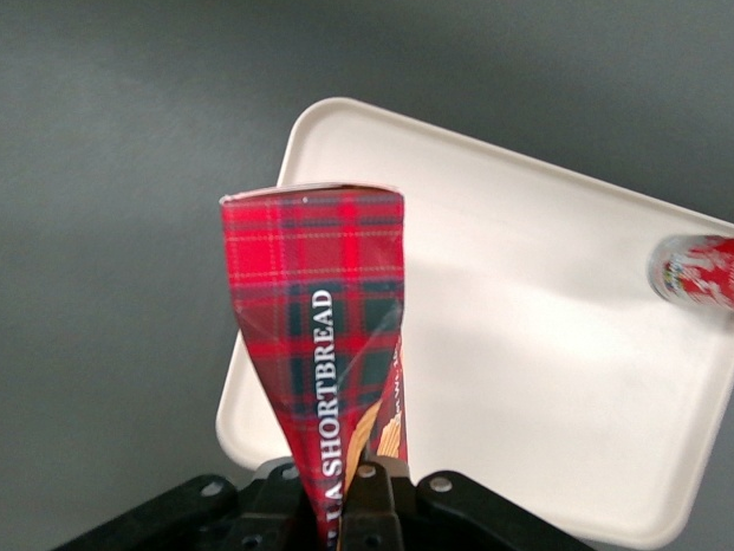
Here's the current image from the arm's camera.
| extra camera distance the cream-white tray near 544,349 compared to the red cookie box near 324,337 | 0.25 meters |
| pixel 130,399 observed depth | 0.32 meters |
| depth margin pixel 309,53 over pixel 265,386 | 0.22 meters |
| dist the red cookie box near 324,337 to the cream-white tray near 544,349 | 0.29 meters |
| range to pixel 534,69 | 0.33 meters |
